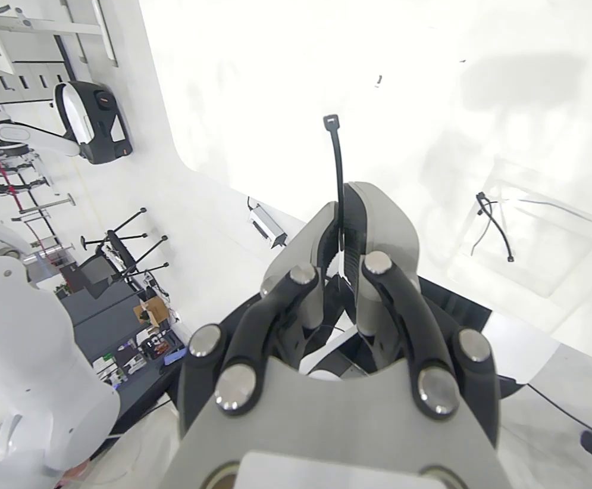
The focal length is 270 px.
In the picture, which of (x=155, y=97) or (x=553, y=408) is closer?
(x=553, y=408)

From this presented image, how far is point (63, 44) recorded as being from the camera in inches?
98.50

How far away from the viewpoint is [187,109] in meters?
0.496

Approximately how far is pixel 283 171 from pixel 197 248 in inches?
100.35

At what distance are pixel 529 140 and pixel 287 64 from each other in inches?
10.59

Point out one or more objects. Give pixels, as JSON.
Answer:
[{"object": "black zip tie", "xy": [339, 161]}, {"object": "clear tray", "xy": [560, 257]}]

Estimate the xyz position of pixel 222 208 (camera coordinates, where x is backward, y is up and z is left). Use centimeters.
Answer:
(-206.9, 29.2, 53.0)

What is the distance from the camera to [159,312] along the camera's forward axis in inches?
165.79

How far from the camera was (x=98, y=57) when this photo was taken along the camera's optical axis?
2.213m

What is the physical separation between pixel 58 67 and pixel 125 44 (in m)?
1.302

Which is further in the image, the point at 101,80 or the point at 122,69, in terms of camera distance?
the point at 101,80

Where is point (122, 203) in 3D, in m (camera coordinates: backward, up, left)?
(-3.657, 0.558, 2.105)

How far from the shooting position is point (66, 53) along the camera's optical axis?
2558mm

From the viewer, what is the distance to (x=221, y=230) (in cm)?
224.0

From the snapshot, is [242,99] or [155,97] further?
[155,97]

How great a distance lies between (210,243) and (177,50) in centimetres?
216.2

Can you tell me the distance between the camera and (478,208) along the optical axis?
0.731 ft

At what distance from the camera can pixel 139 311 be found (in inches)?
159.78
